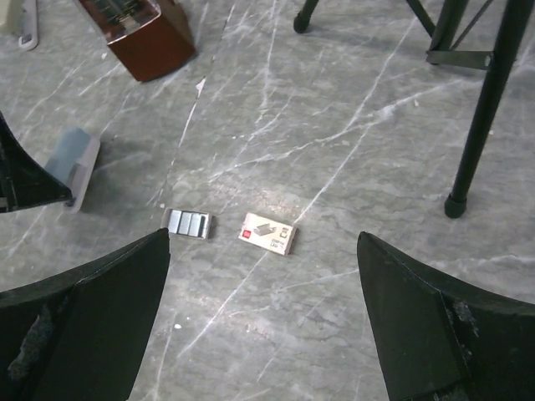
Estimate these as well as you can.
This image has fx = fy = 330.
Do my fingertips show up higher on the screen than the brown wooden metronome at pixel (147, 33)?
no
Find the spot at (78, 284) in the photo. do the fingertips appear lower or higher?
higher
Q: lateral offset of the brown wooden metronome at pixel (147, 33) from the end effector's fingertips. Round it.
15 cm left
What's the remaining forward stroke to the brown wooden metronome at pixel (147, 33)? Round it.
31 cm
